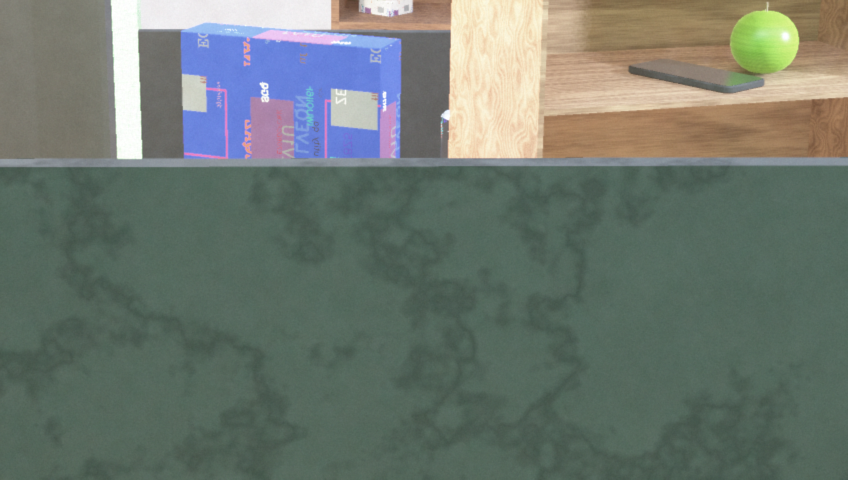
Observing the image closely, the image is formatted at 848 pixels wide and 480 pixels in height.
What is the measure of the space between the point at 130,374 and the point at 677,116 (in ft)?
3.576

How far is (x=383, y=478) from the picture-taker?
3.639 feet

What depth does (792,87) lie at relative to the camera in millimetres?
1793

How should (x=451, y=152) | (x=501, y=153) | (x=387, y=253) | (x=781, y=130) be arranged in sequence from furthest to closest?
(x=781, y=130) → (x=451, y=152) → (x=501, y=153) → (x=387, y=253)

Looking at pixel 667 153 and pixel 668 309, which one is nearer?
pixel 668 309

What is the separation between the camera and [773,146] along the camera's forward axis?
2076 millimetres

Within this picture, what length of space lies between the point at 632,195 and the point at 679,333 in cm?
10.0

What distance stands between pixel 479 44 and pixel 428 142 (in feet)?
2.308

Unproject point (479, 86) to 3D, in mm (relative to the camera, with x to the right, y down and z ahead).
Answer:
(60, -166, 1825)

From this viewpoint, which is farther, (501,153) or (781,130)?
(781,130)

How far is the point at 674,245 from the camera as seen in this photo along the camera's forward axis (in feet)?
3.525

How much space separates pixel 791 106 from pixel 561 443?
1.064 m

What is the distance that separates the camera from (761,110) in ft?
6.743

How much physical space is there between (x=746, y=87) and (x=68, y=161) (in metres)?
0.923

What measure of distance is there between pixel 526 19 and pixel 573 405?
66.4 centimetres

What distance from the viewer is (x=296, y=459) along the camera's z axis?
3.611ft

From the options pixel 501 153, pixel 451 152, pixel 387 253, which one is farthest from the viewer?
pixel 451 152

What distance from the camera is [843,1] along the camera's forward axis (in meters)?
1.991

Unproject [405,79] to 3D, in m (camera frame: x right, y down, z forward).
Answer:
(-0.027, -0.235, 2.481)

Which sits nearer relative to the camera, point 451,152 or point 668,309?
point 668,309

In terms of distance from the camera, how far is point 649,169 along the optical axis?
105.8 cm

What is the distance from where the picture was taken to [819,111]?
2060 millimetres

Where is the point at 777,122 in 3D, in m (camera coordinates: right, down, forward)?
(0.432, -0.144, 2.067)
